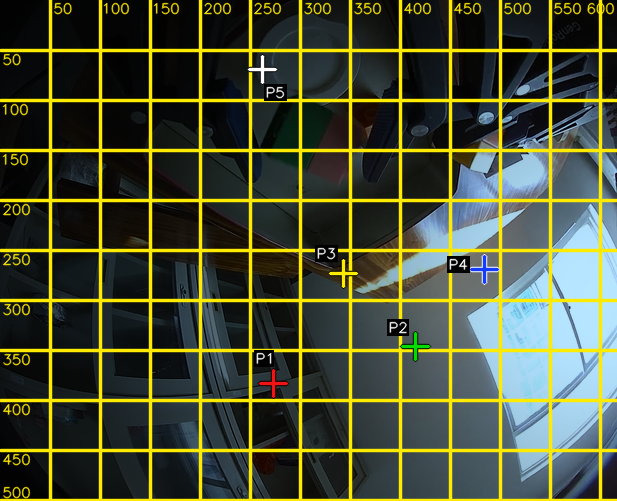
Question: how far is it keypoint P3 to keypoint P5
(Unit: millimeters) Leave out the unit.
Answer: 388

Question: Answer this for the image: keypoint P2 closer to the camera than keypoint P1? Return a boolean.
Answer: False

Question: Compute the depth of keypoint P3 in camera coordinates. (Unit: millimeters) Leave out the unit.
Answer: 447

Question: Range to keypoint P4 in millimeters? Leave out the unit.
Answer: 1108

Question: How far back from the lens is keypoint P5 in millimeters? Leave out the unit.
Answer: 107

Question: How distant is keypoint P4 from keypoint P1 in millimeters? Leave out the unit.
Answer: 1302

